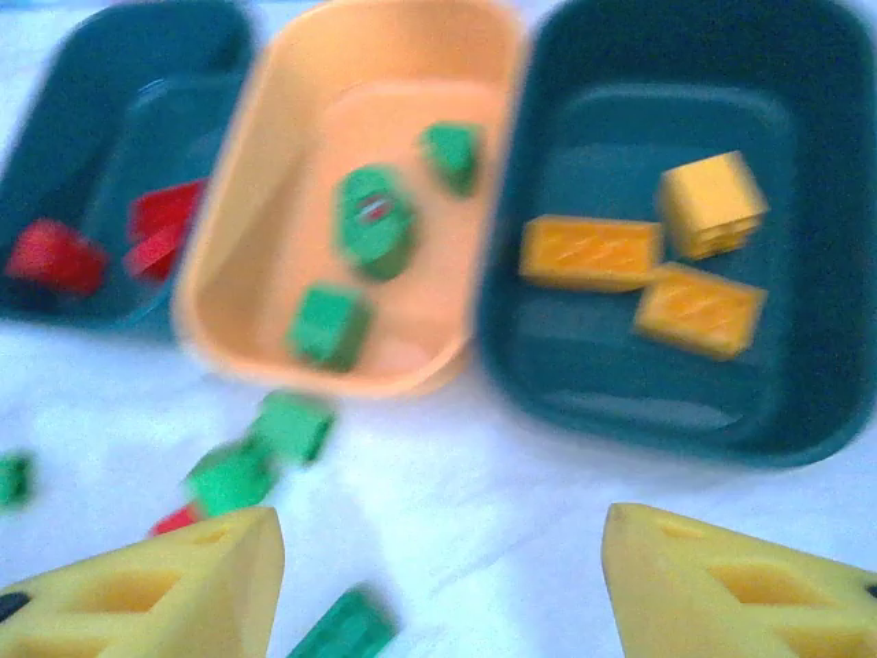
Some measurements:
If a scanner read this picture from top to bottom, which of the yellow lego at [710, 202] or the green lego at [330, 322] would get scanned first?
A: the yellow lego B: the green lego
A
Which border of the frame, left or right, lies furthest from the yellow lego at [710, 202]?
A: left B: right
A
If detections are sorted by top-left-origin y in descending order, which comes first, the yellow lego at [710, 202] or the green lego at [330, 322]?
A: the yellow lego B: the green lego
B
Suppose two copies of the red lego at [52, 257] slid sideways at the same speed in opposite directions. Which way, left or right, is the one that exits the photo first going?
A: right B: left
B
If x increases rightward in the image, is the image x of the yellow lego at [710, 202] minus the image x of the red lego at [52, 257] positive or negative?
A: negative B: positive
B
